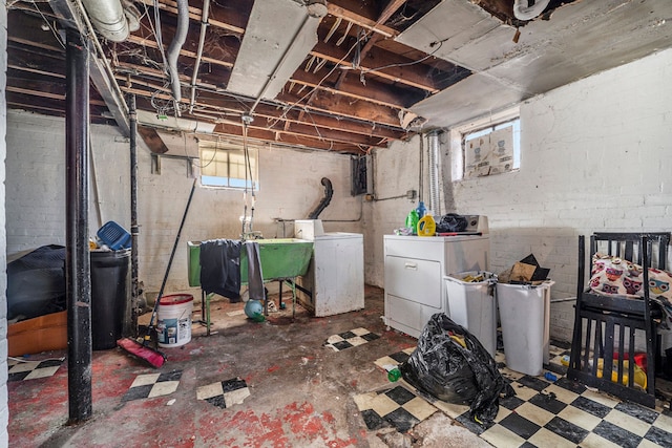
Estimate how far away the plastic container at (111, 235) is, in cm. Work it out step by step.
Edge pixels: (96, 235), (131, 236)
True span ≈ 35.6 cm
Span in pixels = √((131 - 96)² + (236 - 235)²) = 35 px
Focal length ≈ 270 px
Distance from the camera = focal length · true span / span in pixels = 270 · 35.6 / 35 = 274.6 cm
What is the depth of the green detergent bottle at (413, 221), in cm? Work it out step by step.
Edge pixels: (416, 208), (410, 233)
True span ≈ 26.6 cm
Span in pixels = √((416 - 410)² + (233 - 208)²) = 26 px
Distance from the camera = focal length · true span / span in pixels = 270 · 26.6 / 26 = 276.2 cm
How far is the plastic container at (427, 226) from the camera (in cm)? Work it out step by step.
Edge pixels: (426, 213), (426, 236)
True span ≈ 21.5 cm
Span in pixels = 236 - 213 = 23 px
Distance from the camera = focal length · true span / span in pixels = 270 · 21.5 / 23 = 252.4 cm
